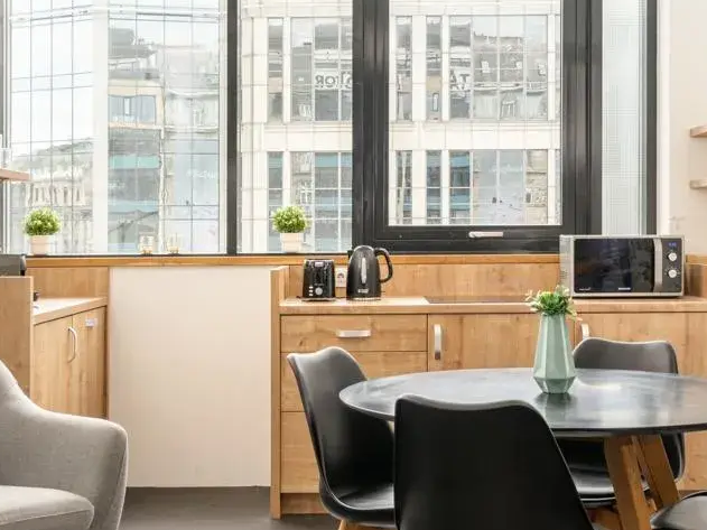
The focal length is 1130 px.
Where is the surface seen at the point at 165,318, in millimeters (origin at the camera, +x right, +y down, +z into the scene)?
(-880, 249, 5239)

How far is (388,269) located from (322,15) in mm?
1295

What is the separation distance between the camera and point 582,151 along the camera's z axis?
5468 millimetres

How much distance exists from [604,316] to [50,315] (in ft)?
7.29

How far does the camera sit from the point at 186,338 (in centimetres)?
524

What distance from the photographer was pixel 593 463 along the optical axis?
349 cm

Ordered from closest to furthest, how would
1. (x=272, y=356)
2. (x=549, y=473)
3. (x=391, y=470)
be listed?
(x=549, y=473), (x=391, y=470), (x=272, y=356)

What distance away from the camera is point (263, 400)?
5.25m

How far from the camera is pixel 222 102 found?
545cm

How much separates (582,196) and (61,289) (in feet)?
8.25

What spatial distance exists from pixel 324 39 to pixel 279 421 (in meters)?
1.92

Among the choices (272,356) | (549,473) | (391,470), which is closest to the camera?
(549,473)

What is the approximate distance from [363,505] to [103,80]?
3.14 m

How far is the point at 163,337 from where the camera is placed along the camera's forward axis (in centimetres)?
524

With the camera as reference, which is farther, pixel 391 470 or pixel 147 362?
pixel 147 362

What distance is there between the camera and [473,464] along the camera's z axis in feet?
7.47

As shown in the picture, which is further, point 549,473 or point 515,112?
point 515,112

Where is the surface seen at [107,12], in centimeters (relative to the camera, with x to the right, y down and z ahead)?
(-120, -123, 542)

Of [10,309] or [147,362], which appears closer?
[10,309]

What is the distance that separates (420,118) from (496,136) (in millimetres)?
382

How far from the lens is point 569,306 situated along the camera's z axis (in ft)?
9.46

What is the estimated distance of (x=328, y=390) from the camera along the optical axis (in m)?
3.23

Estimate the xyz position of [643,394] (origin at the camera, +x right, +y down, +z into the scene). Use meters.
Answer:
(0.73, 0.32, 2.87)
